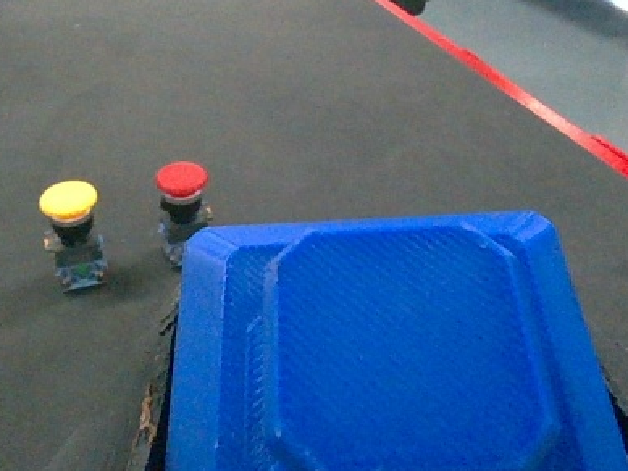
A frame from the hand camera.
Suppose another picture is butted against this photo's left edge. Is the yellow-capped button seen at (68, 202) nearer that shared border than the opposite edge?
yes
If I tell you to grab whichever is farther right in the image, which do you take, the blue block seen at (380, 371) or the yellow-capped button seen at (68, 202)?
the blue block
